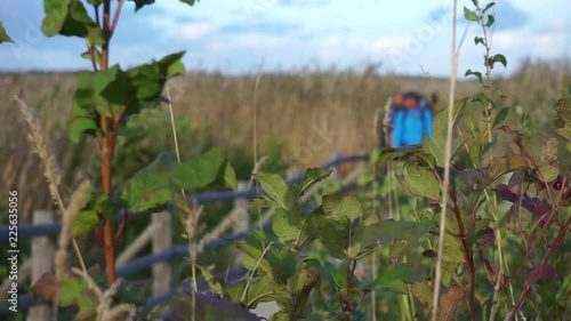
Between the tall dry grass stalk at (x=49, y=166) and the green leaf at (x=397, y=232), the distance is 0.52m.
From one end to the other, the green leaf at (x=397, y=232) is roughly 0.11m.
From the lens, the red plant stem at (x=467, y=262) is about 2.37m away.
